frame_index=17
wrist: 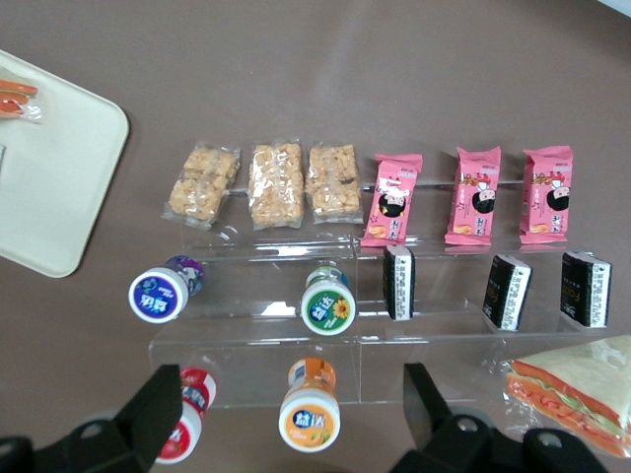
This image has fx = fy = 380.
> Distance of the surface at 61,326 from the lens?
22.2 in.
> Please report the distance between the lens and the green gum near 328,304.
15.0 in.
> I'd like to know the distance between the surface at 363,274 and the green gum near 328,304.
6.9 in.
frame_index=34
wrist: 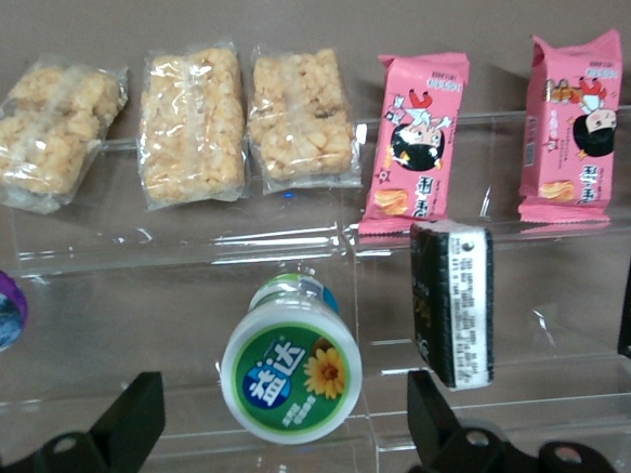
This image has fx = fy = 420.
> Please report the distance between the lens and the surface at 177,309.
12.8 in.
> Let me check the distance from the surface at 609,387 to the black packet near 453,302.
9.8 in.
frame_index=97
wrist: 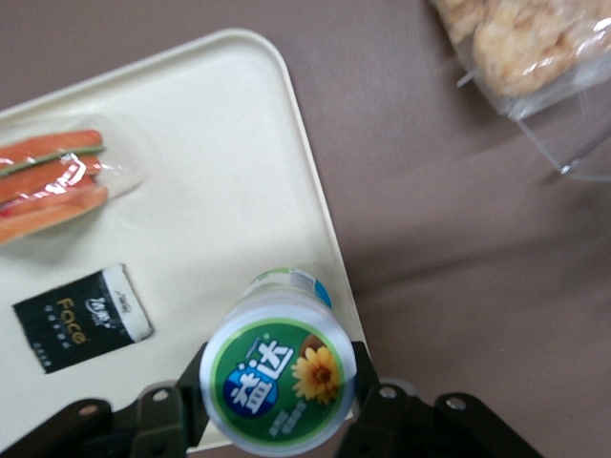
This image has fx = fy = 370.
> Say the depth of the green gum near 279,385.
4.9 in.
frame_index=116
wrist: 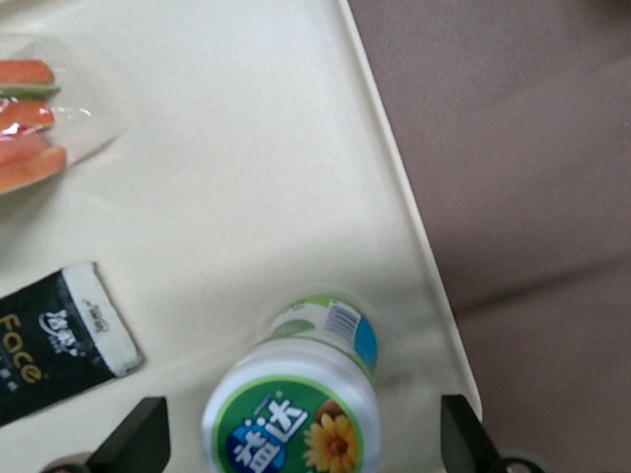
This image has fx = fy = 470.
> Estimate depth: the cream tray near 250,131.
8.3 in.
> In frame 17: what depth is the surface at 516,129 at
20.4 in.
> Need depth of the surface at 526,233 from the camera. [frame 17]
19.1 in.
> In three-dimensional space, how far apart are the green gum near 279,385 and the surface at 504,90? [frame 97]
6.6 in.
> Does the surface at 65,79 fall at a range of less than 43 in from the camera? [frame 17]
Yes.
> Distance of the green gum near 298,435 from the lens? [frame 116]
5.4 in.
